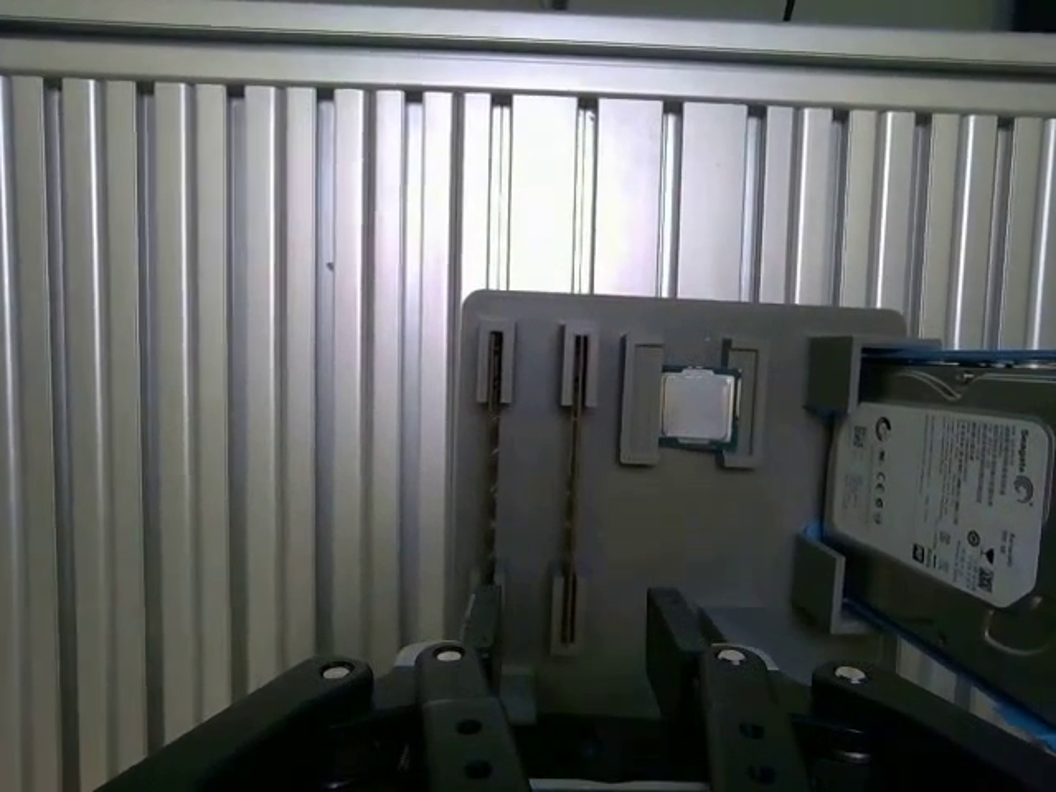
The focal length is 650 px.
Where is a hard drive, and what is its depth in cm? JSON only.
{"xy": [941, 520], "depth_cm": 22.4}
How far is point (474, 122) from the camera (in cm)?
29.4
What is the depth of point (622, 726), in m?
0.282
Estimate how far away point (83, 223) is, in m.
0.291
